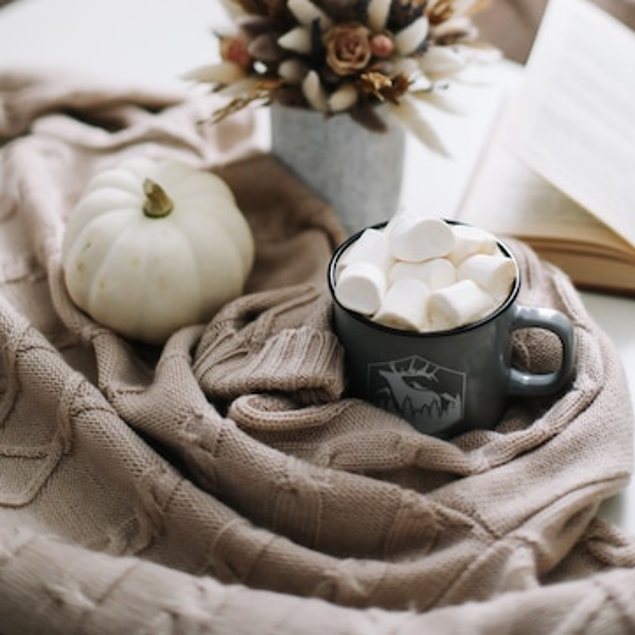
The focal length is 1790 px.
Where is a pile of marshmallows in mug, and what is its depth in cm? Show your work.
Position in the image: (424, 273)
Edges: (336, 275), (516, 273)
Size in the image = sqrt((516 - 336)^2 + (275 - 273)^2) = 180 px
Physical size: about 8.1 cm
Depth = focal length * physical size / size in the image = 1790 * 8.1 / 180 = 80.5 cm
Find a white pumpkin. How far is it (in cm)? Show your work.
Position in the image: (155, 248)
Edges: (64, 275), (247, 222)
Size in the image = sqrt((247 - 64)^2 + (275 - 222)^2) = 191 px
Physical size: about 9.4 cm
Depth = focal length * physical size / size in the image = 1790 * 9.4 / 191 = 88.1 cm
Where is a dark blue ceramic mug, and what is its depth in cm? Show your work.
Position in the image: (447, 363)
Edges: (345, 357), (574, 368)
Size in the image = sqrt((574 - 345)^2 + (368 - 357)^2) = 229 px
Physical size: about 10.3 cm
Depth = focal length * physical size / size in the image = 1790 * 10.3 / 229 = 80.5 cm
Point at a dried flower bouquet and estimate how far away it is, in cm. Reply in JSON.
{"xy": [347, 4], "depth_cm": 89.9}
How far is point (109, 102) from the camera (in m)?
1.073
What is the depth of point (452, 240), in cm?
81.0
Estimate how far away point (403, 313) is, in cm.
78.8
